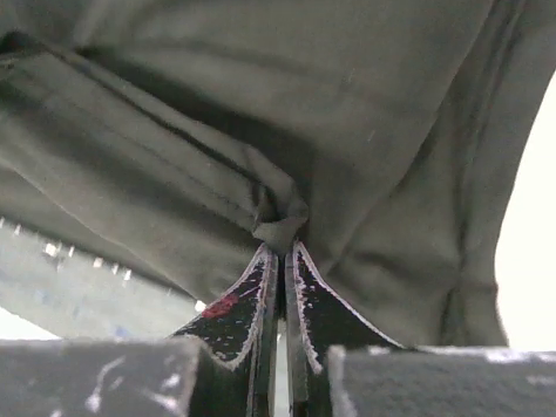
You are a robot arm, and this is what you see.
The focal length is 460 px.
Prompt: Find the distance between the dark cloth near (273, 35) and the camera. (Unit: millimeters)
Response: 149 mm.

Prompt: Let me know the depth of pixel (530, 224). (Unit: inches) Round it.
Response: 6 in.

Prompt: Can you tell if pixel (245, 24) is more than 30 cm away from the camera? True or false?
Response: False.

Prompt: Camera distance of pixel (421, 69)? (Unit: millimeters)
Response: 141 mm.

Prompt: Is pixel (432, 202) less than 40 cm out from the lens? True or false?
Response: True.

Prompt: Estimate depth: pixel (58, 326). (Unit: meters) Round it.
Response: 0.38 m.

